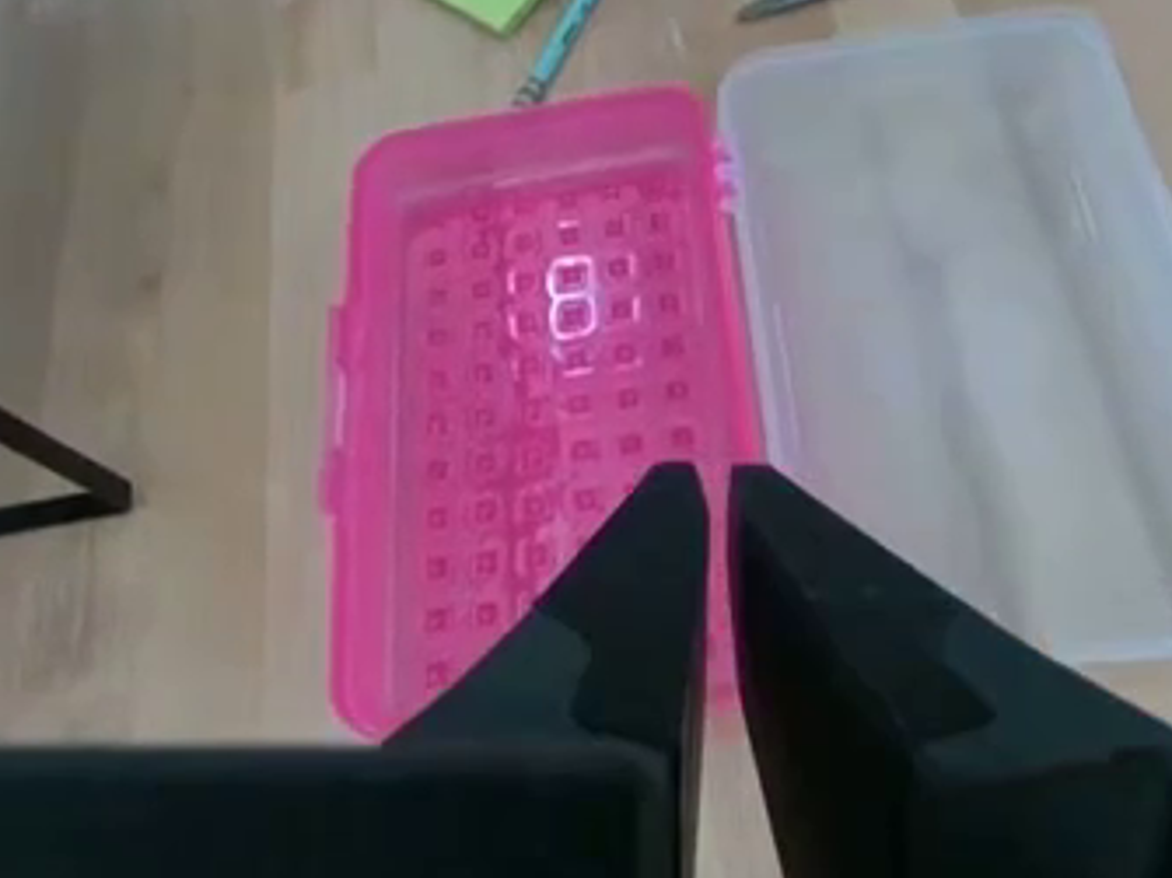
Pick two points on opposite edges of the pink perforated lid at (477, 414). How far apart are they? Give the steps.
Actual size: about 14.0 cm
Endpoints: (326, 429), (751, 389)
Apparent size = sqrt((751 - 326)^2 + (429 - 389)^2) = 427 px
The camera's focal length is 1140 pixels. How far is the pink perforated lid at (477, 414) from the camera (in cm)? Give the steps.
Distance = focal length * actual size / apparent size = 1140 * 14.0 / 427 = 37.4 cm
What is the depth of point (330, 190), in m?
0.46
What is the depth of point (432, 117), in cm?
46.2
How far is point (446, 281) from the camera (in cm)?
42.0
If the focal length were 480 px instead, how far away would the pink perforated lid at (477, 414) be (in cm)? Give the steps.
Distance = focal length * actual size / apparent size = 480 * 14.0 / 427 = 15.7 cm
